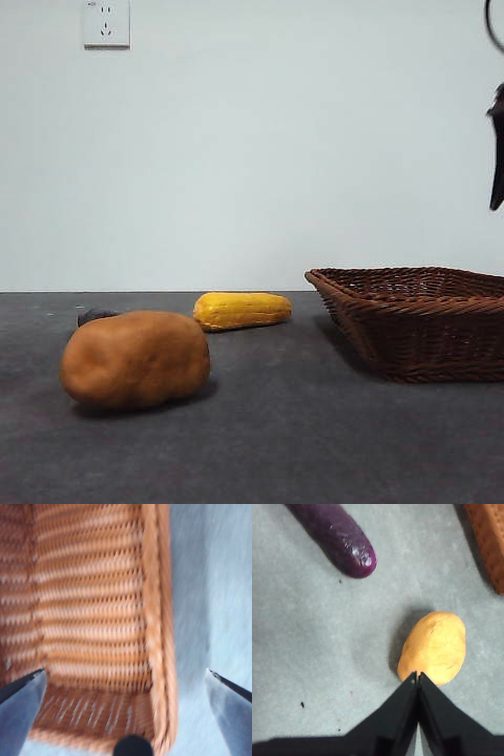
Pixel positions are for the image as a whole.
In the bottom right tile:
does the gripper's pointing line pass within 2 centimetres of the potato at (434, 646)
no
How far must the end effector move forward until its tips are level with the potato at (434, 646) in centimeters? A rough figure will do. Digits only.
12
